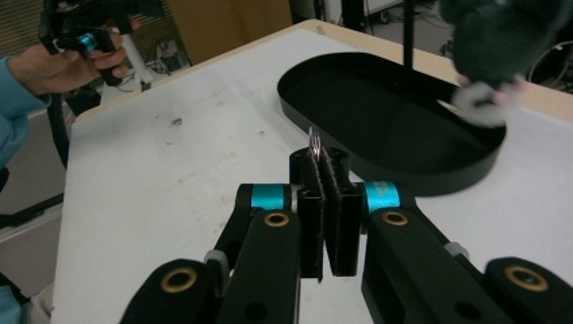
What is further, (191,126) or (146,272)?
(191,126)

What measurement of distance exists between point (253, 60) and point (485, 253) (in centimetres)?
50.2

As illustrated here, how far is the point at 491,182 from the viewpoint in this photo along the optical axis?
0.853ft

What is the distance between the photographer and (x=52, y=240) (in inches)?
51.13

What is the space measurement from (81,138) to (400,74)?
1.669ft

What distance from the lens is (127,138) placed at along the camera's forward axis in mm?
455

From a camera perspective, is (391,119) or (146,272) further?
(391,119)

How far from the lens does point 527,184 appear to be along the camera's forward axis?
0.252 metres

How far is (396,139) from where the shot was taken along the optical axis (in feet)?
1.068

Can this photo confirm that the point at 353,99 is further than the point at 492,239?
Yes

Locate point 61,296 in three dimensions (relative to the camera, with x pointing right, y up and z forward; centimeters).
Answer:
(-20.4, -12.3, 26.5)

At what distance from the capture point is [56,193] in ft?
5.023

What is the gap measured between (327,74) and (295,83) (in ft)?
0.180

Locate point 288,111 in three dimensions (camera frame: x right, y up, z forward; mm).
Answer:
(2, 66, 387)

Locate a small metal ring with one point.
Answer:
(314, 143)

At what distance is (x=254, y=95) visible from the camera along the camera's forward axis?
0.472m

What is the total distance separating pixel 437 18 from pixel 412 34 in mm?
2289

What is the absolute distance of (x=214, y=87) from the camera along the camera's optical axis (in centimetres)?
52.8
